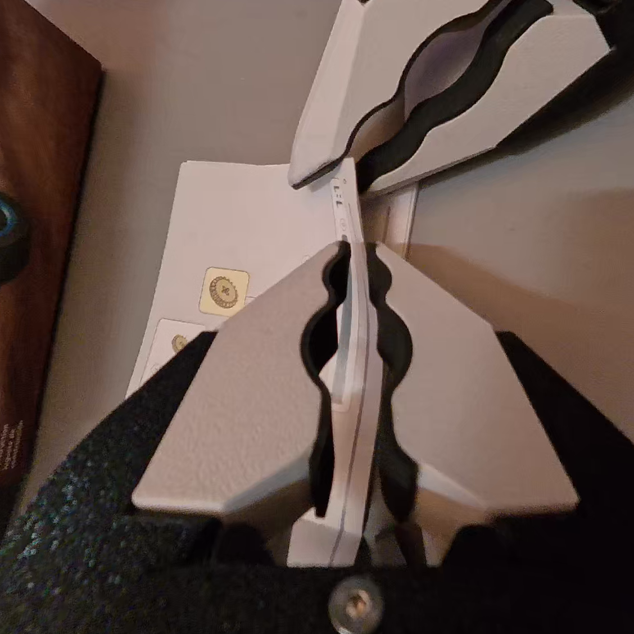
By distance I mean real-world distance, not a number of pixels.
Going straight from pixel (30, 483) to pixel (397, 102) covers 225 mm.
Out of pixel (597, 284) and pixel (55, 109), the one further from the camera is pixel (55, 109).
Of pixel (211, 276) and pixel (496, 281), the camera is closer to pixel (496, 281).
The z-distance from the camera to pixel (430, 37) is 118 mm.
The camera is separated from pixel (397, 102) by 177 mm.
Seen from the camera, pixel (30, 483) lies at a depth of 214 mm.
The actual distance between pixel (597, 284) and pixel (55, 109) is close to 227 mm.
